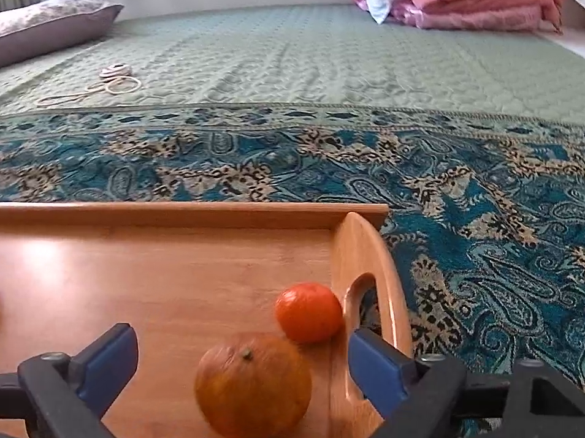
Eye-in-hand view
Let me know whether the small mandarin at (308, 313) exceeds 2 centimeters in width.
yep
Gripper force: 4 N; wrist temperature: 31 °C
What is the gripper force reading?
The gripper force reading is 4 N.
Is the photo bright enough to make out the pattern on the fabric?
Yes, the lighting is bright enough to see the fabric's pattern clearly.
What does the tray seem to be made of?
It seems to be made of wood or bamboo.
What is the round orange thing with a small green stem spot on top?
It is a citrus fruit, like an orange or a mandarin.
